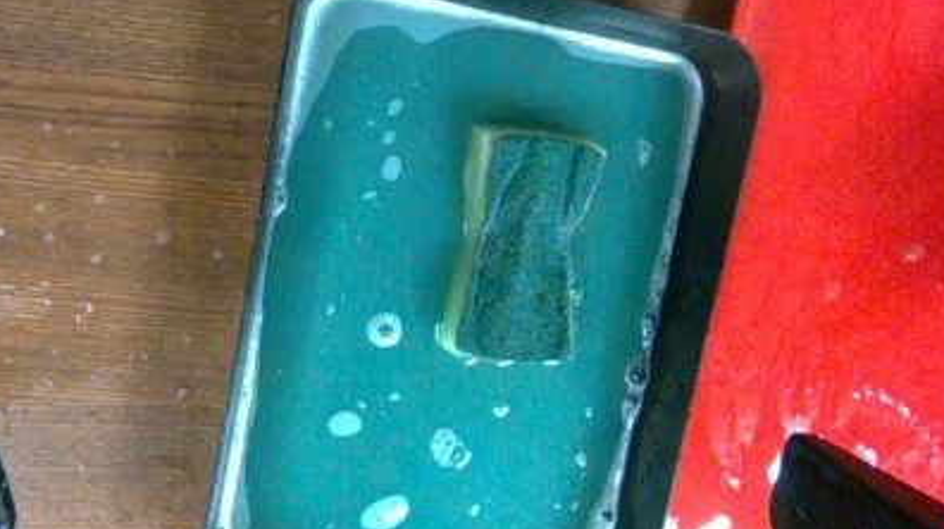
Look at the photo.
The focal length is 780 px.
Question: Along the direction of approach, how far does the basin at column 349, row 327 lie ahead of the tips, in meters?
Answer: About 0.197 m along the axis.

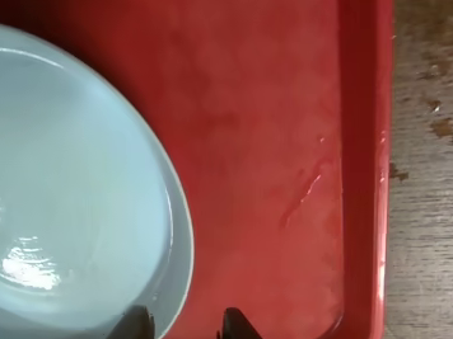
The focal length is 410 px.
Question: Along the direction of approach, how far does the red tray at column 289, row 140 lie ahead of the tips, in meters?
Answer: About 0.094 m along the axis.

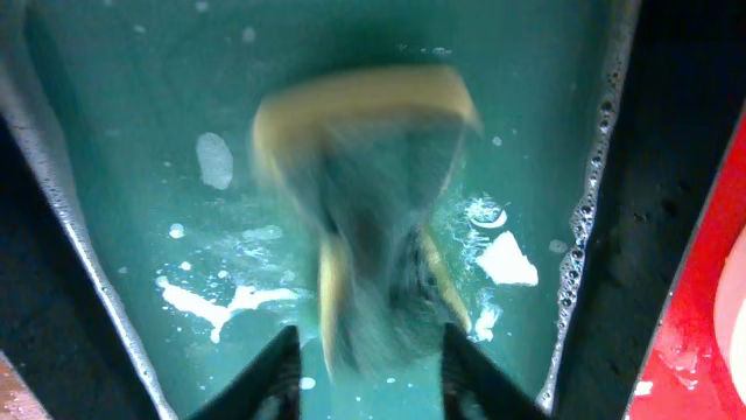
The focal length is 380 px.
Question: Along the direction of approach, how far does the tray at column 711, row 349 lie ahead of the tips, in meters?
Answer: About 0.048 m along the axis.

